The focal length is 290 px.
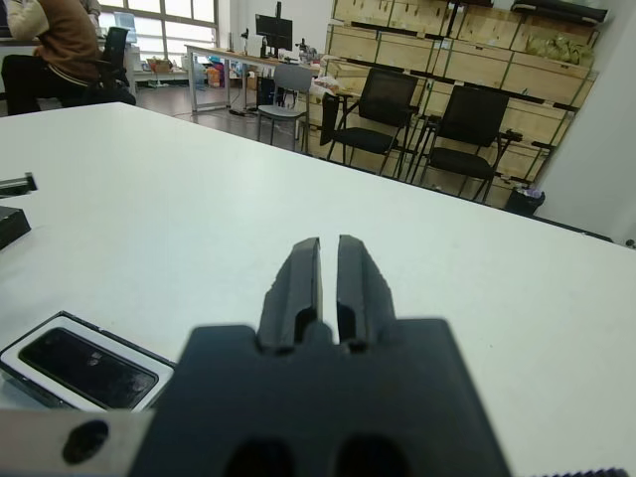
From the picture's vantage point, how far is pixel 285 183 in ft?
1.755

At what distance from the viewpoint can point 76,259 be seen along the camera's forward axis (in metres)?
0.285

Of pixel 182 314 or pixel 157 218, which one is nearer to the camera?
pixel 182 314

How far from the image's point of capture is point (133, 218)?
363mm

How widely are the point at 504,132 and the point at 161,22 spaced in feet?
15.230

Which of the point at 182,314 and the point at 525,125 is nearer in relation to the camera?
the point at 182,314

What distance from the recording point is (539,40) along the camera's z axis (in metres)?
2.248

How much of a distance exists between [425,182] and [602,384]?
2.574 meters

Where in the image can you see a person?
(55, 51)

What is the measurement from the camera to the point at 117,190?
41.4cm

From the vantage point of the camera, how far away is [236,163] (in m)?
0.579

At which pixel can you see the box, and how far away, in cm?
[60,322], 20.2 cm

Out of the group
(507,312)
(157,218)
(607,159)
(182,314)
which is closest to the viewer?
(182,314)

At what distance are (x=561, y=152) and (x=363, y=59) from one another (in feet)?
6.446

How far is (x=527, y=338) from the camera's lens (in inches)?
11.64

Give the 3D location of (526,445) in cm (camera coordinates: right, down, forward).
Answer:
(13.8, 13.3, 20.3)

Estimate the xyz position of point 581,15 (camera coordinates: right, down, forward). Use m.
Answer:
(1.838, -1.737, 2.021)

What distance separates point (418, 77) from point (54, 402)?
9.944 ft

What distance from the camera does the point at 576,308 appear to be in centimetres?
35.2
